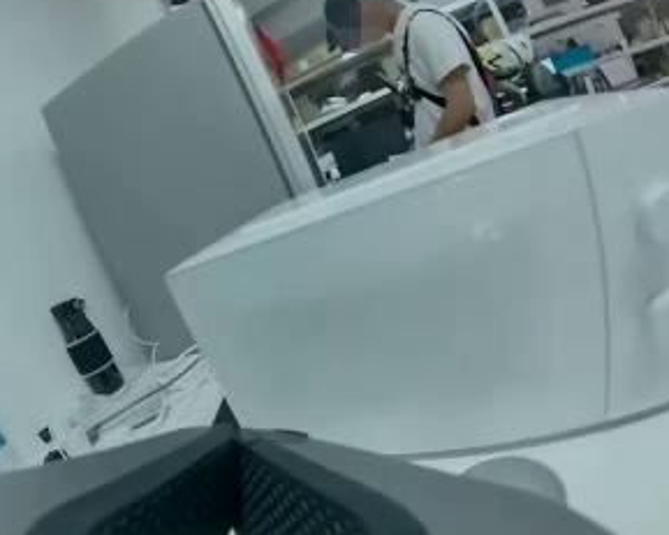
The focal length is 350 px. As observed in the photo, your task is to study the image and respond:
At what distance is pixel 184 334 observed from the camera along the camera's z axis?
2.574 feet

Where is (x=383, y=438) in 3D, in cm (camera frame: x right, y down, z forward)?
(5.2, 16.4, 32.9)

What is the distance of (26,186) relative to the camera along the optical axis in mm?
634

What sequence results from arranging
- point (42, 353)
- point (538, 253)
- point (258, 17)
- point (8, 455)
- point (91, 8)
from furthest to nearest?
point (258, 17)
point (91, 8)
point (42, 353)
point (8, 455)
point (538, 253)

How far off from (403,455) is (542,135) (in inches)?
11.64

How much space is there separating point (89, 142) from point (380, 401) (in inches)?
31.66

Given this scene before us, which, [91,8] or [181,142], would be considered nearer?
[181,142]

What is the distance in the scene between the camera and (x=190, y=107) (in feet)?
2.09

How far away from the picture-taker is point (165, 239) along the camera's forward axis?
0.72 meters

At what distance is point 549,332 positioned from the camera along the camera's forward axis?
0.26 m

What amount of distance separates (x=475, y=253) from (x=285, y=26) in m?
3.41

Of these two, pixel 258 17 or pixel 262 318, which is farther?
pixel 258 17

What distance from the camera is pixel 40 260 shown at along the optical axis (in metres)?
0.64

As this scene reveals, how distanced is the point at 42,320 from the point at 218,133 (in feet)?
1.94

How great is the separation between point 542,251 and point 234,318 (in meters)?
0.26

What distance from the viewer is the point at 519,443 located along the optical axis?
0.30m

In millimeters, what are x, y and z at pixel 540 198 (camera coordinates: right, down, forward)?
(138, -44, 226)

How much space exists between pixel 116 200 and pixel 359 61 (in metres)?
2.99

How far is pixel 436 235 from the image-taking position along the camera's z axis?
9.89 inches

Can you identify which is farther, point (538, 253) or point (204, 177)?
point (204, 177)

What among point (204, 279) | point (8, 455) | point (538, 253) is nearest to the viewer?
point (538, 253)

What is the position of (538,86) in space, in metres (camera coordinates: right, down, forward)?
(0.893, -0.733, 1.356)

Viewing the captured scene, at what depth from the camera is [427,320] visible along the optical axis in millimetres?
276
